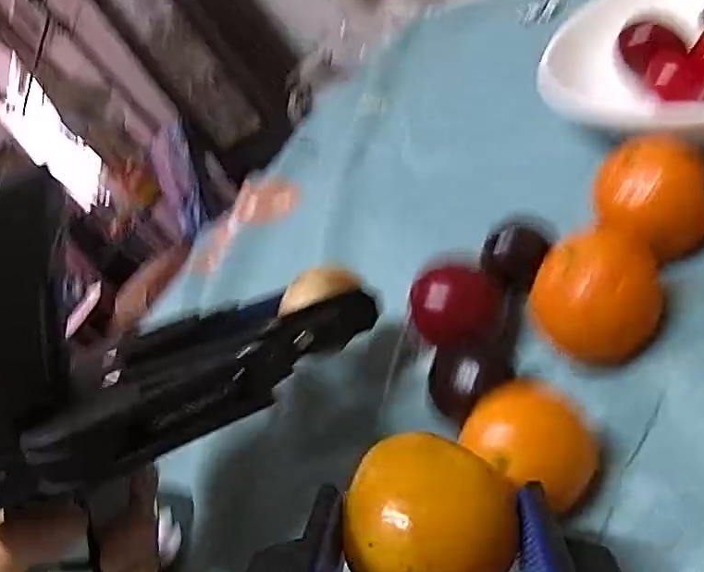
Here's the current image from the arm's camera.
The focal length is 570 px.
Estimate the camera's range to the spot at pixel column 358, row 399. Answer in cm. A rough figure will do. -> Roughly 25 centimetres.
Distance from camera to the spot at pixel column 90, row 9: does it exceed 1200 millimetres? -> Yes.
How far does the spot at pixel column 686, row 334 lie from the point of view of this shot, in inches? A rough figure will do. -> Roughly 6 inches.
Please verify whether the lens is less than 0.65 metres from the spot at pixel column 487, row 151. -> Yes.
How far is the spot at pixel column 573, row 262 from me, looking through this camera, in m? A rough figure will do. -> Roughly 0.17 metres.
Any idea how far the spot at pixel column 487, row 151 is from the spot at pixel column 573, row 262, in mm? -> Roughly 186 millimetres.
